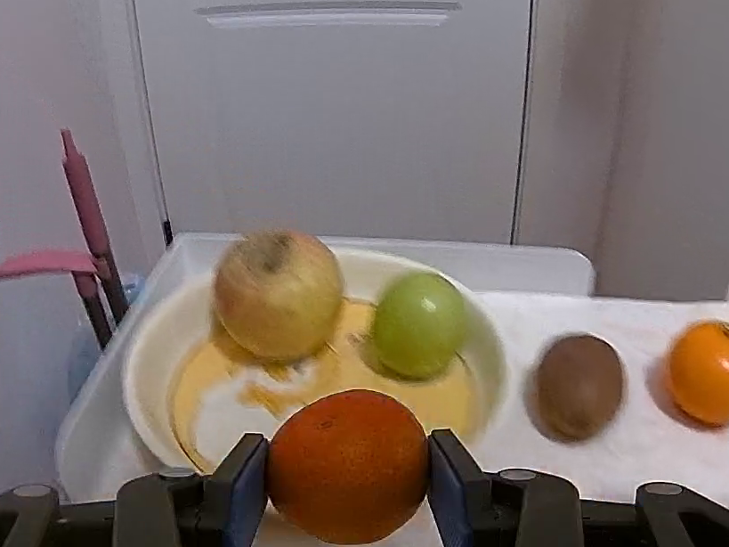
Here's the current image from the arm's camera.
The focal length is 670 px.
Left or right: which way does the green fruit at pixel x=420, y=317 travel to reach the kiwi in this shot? right
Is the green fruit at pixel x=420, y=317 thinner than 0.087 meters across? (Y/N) Y.
